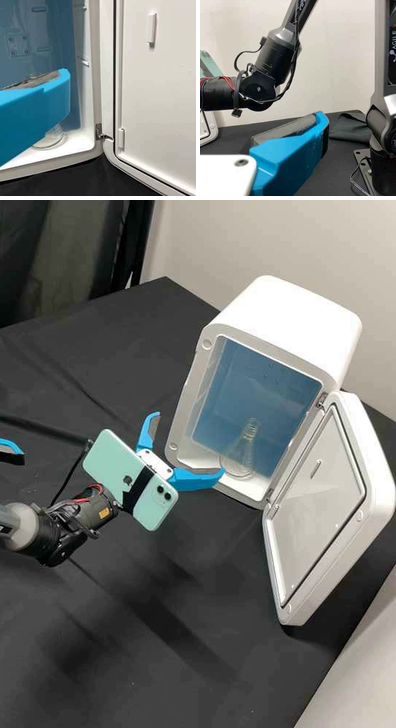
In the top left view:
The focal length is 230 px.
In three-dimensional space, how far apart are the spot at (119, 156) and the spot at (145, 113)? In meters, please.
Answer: Approx. 0.102 meters.
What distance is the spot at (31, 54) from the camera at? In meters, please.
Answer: Approx. 0.524 meters.
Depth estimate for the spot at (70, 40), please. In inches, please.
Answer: Approx. 17.6 inches.
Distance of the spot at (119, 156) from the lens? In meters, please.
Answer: Approx. 0.398 meters.
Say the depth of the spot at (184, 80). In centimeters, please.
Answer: Approx. 28.9 centimeters.
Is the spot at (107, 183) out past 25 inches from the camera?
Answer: Nope.
